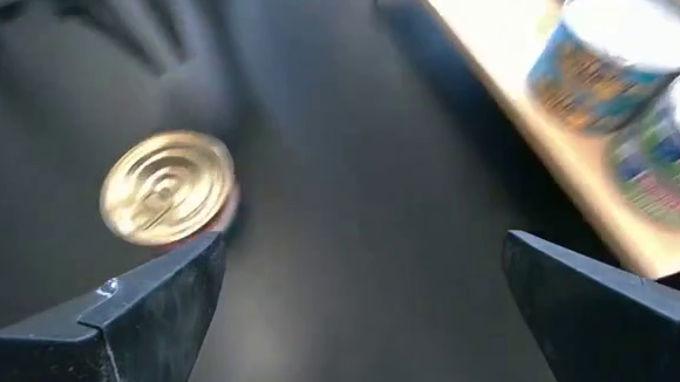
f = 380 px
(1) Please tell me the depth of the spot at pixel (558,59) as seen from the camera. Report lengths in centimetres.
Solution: Approx. 26.4cm
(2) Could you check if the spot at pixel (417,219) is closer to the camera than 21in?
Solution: Yes
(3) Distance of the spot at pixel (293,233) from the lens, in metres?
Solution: Approx. 0.292m
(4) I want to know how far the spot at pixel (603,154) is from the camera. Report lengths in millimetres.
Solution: Approx. 269mm
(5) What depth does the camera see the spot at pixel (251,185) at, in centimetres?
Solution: Approx. 31.1cm
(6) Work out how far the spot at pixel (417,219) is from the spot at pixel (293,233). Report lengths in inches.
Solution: Approx. 3.8in
